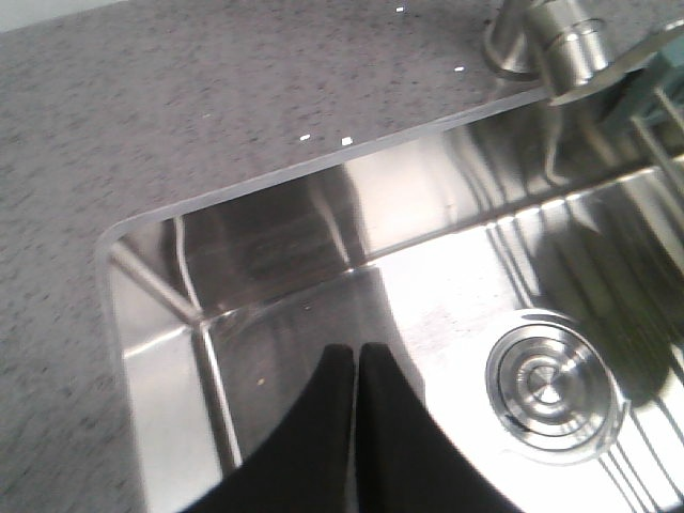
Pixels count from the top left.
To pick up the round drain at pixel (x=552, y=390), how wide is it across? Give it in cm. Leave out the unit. 10.5
